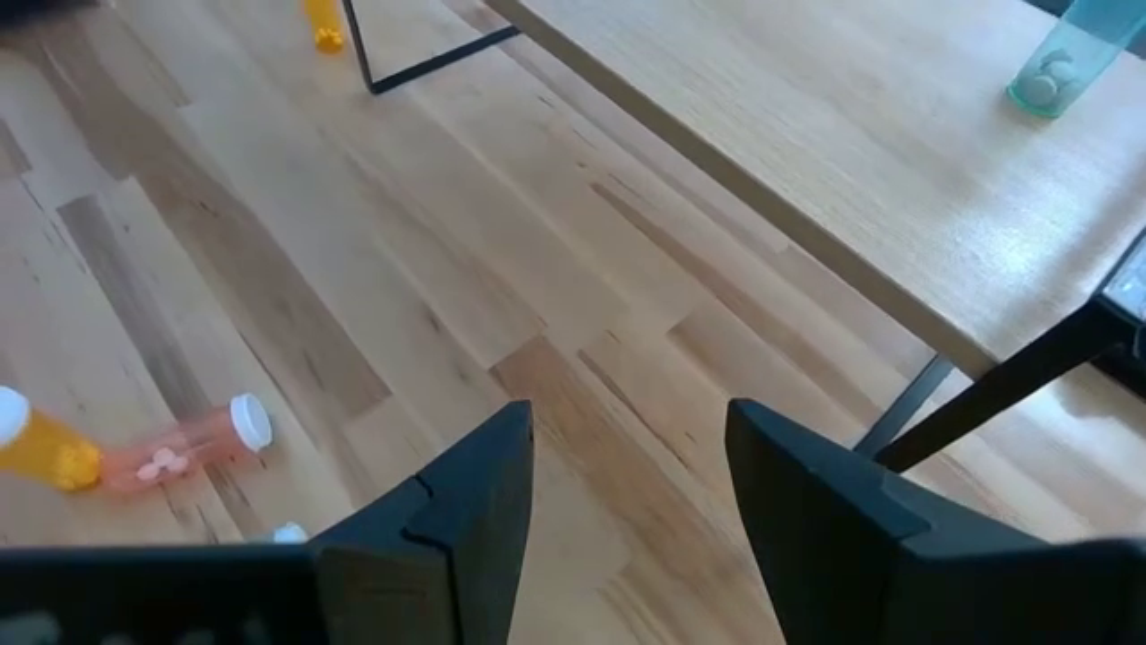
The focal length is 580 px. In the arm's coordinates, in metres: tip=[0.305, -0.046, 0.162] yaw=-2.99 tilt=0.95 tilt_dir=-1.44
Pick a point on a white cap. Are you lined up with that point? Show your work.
White cap: at (248, 412)
Where the gripper would land if it went straight down: (595, 585)
Offset right in the image ≈ -0.158 m
Offset up in the image ≈ 0.065 m
Image right, in the arm's axes = (cos(yaw), sin(yaw)) = (cos(-2.99), sin(-2.99)) = (-0.989, -0.151)
Image up, in the arm's axes = (-sin(yaw), cos(yaw)) = (0.151, -0.989)
Move = offset right × image right + offset up × image up = -0.158 × (-0.989, -0.151) + 0.065 × (0.151, -0.989) = (0.166, -0.040) m
Target = tip + move = (0.305, -0.046) + (0.166, -0.040) = (0.471, -0.086) m
Length of the move = √(0.166² + (-0.040)²) = 0.171 m
Lined up (within 0.02 m)? 0.171 ≥ 0.02, so no
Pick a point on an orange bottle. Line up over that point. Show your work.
Orange bottle: at (49, 454)
Where the gripper would land if it went straight down: (595, 585)
Offset right in the image ≈ -0.228 m
Offset up in the image ≈ 0.040 m
Image right, in the arm's axes = (cos(yaw), sin(yaw)) = (cos(-2.99), sin(-2.99)) = (-0.989, -0.151)
Image up, in the arm's axes = (-sin(yaw), cos(yaw)) = (0.151, -0.989)
Move = offset right × image right + offset up × image up = -0.228 × (-0.989, -0.151) + 0.040 × (0.151, -0.989) = (0.232, -0.005) m
Target = tip + move = (0.305, -0.046) + (0.232, -0.005) = (0.537, -0.051) m
Length of the move = √(0.232² + (-0.005)²) = 0.232 m
Lined up to begin with (within 0.02 m)? 0.232 ≥ 0.02, so no
